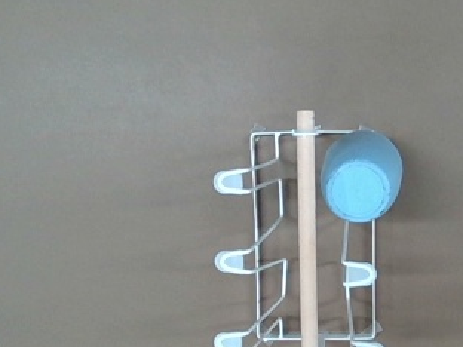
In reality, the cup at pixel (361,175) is 0.070 meters wide.
